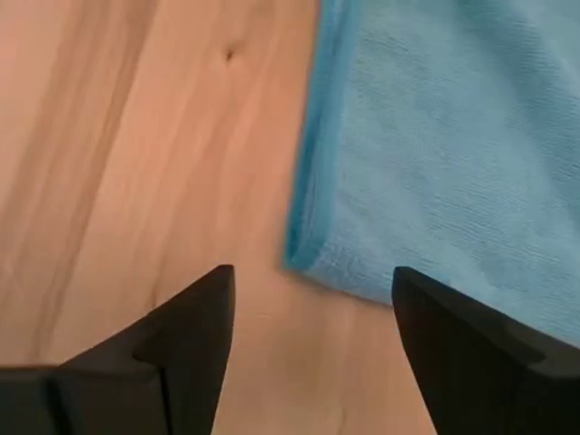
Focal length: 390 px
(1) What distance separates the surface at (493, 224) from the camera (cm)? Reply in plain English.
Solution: The estimated depth of the surface at (493, 224) from the camera is 14.8 centimeters.
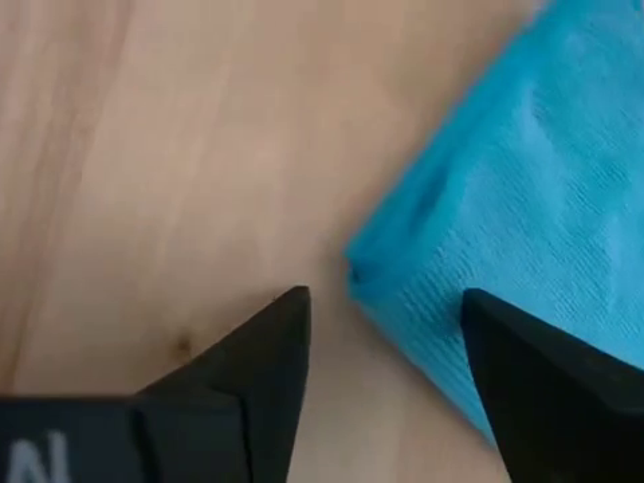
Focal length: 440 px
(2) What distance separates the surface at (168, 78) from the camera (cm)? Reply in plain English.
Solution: The estimated depth of the surface at (168, 78) from the camera is 10.0 centimeters.
